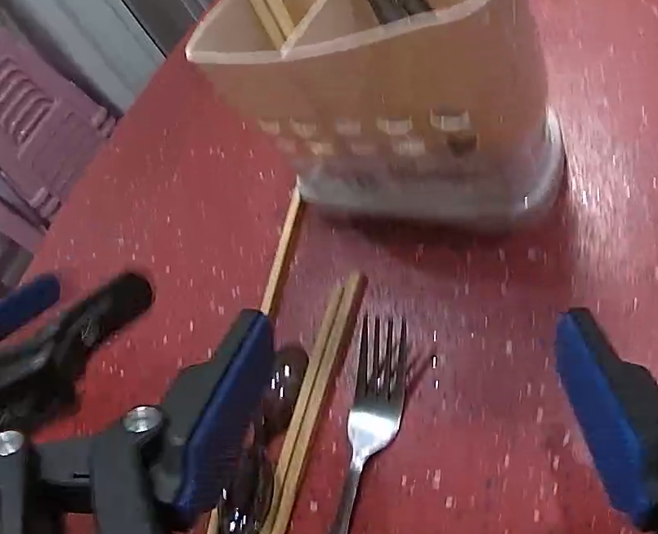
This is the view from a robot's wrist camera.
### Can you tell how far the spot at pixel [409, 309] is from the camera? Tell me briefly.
Roughly 10.0 inches from the viewpoint.

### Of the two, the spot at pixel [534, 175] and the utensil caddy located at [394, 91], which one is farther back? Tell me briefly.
That's the spot at pixel [534, 175].

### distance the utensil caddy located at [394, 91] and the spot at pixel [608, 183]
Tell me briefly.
They're about 5.2 inches apart.

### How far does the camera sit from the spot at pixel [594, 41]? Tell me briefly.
It's about 11.0 inches away.

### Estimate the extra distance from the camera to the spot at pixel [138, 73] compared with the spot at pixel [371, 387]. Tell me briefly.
The spot at pixel [138, 73] sits 36.1 inches further back.

